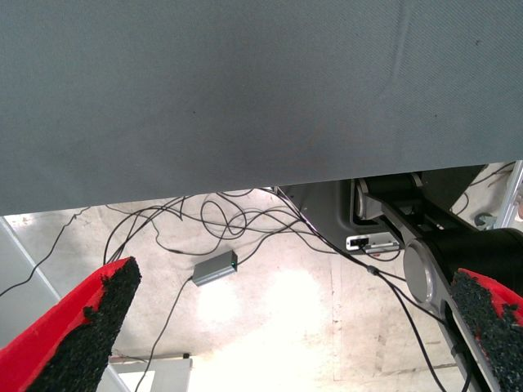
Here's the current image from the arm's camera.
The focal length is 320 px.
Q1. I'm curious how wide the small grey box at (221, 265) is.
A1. 0.10 meters

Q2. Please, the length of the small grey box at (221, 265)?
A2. 0.23 meters

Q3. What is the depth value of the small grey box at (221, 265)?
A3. 1.49 meters

